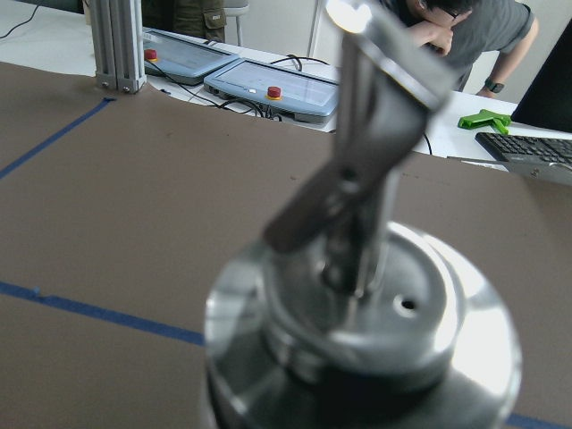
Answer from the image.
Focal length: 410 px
### Identify the one closer to the camera: the spot at pixel x=219, y=92 or the spot at pixel x=336, y=407.
Options: the spot at pixel x=336, y=407 | the spot at pixel x=219, y=92
the spot at pixel x=336, y=407

### Please identify which of the spot at pixel x=178, y=382 and the spot at pixel x=54, y=254 is nearest the camera.
Options: the spot at pixel x=178, y=382 | the spot at pixel x=54, y=254
the spot at pixel x=178, y=382

### Distance of the spot at pixel x=74, y=379 from camera < 50 cm?
Options: No | Yes
Yes

